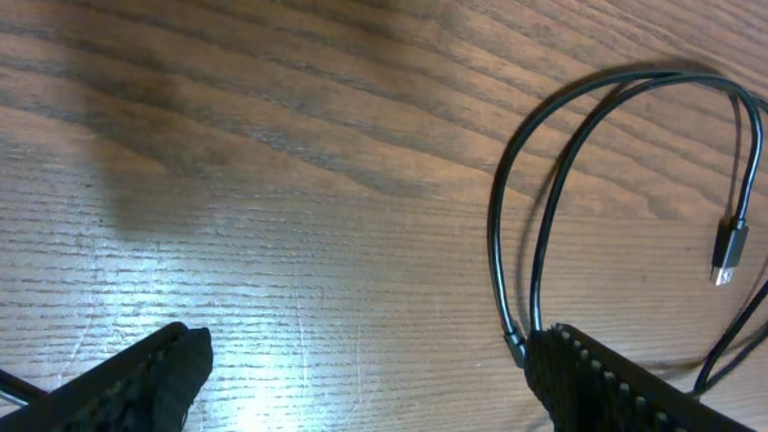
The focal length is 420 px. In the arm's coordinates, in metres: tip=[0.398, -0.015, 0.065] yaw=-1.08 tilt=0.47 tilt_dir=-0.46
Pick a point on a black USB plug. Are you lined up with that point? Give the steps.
Black USB plug: at (733, 231)
Going straight down, the gripper lands at: (296, 253)
Offset right in the picture ≈ 0.269 m
Offset up in the picture ≈ -0.014 m (as if seen from straight overhead; perspective puts the point's pixel above the landing spot)
Picture right, in the arm's axes = (cos(yaw), sin(yaw)) = (cos(-1.08), sin(-1.08)) = (0.471, -0.882)
Picture up, in the arm's axes = (-sin(yaw), cos(yaw)) = (0.882, 0.471)
Move = offset right × picture right + offset up × picture up = 0.269 × (0.471, -0.882) + (-0.014) × (0.882, 0.471) = (0.114, -0.244) m
Goal = tip + move = (0.398, -0.015) + (0.114, -0.244) = (0.512, -0.259) m
Length of the move = √(0.114² + (-0.244)²) = 0.269 m
Lined up (within 0.02 m)? 0.269 ≥ 0.02, so no
